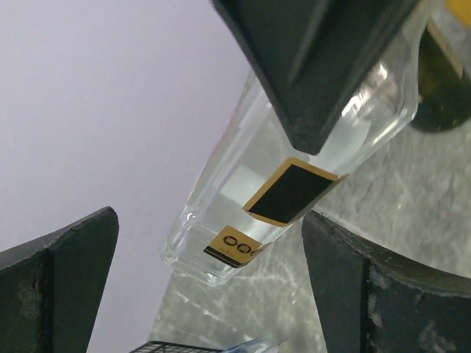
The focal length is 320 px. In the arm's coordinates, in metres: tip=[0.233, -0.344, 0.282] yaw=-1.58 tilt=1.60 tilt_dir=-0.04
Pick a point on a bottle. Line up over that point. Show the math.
Bottle: pixel (449, 97)
Spot straight below the gripper: (444, 333)
Offset right in the picture ~ 0.109 m
Offset up in the picture ~ 0.192 m
Picture right, in the arm's axes = (cos(yaw), sin(yaw)) = (cos(-1.58), sin(-1.58)) = (-0.009, -1.000)
Picture up, in the arm's axes = (-sin(yaw), cos(yaw)) = (1.000, -0.009)
Move = offset right * picture right + offset up * picture up = 0.109 * (-0.009, -1.000) + 0.192 * (1.000, -0.009) = (0.191, -0.111) m
Target = tip + move = (0.233, -0.344) + (0.191, -0.111) = (0.424, -0.455) m
Length of the move = sqrt(0.191**2 + (-0.111)**2) = 0.221 m
Lined up before moving (within 0.02 m)? 0.221 >= 0.02, so no
